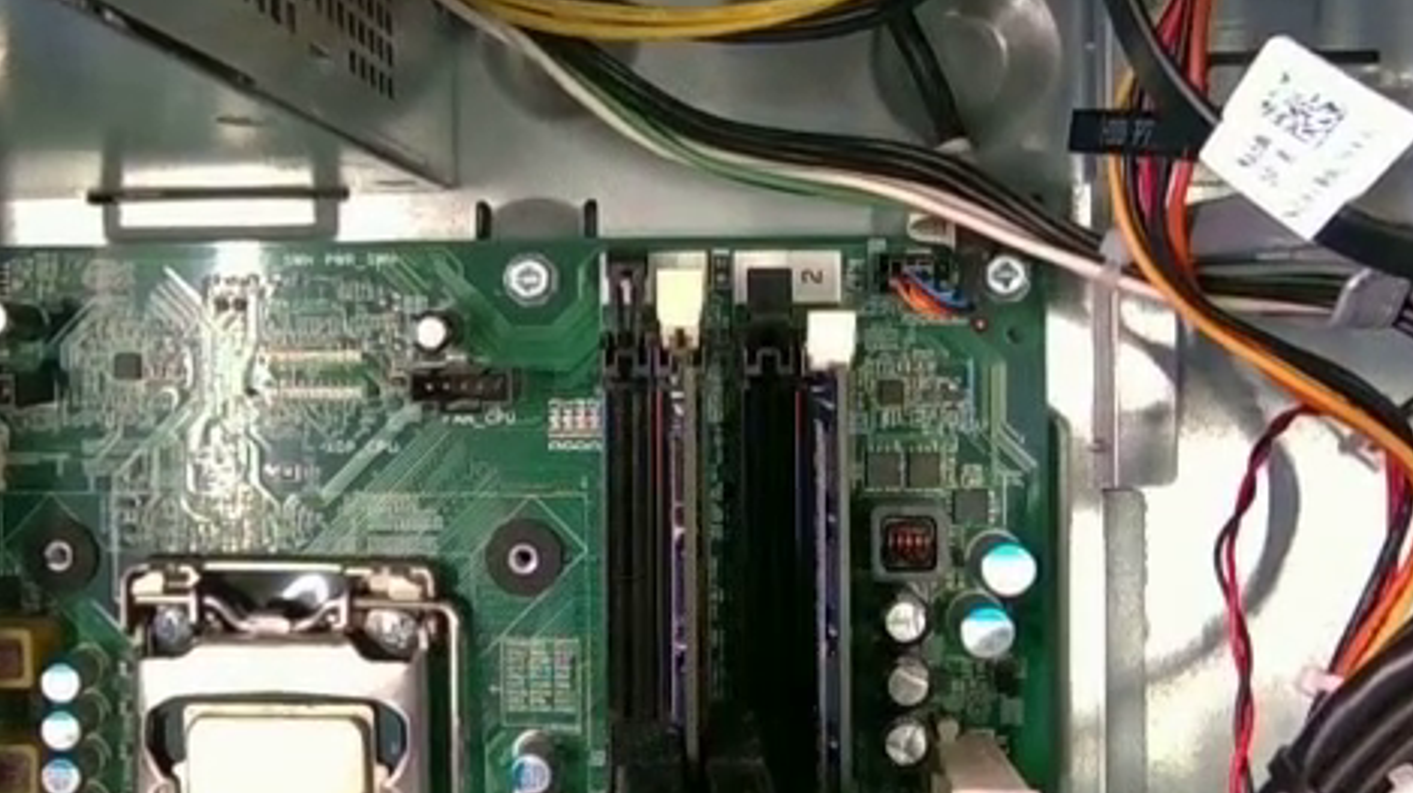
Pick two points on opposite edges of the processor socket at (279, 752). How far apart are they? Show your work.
Physical size ≈ 5.0 cm
Edge pixels: (138, 760), (463, 743)
Size in the image = √((463 − 138)² + (760 − 743)²) = 325 px
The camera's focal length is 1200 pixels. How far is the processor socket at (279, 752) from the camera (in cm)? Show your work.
Distance = focal length × physical size ÷ size in the image = 1200 × 5.0 ÷ 325 = 18.5 cm
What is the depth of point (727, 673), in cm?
17.4
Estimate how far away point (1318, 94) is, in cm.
9.6
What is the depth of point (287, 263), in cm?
18.9
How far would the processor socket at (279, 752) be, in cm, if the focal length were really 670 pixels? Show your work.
Distance = focal length × physical size ÷ size in the image = 670 × 5.0 ÷ 325 = 10.3 cm
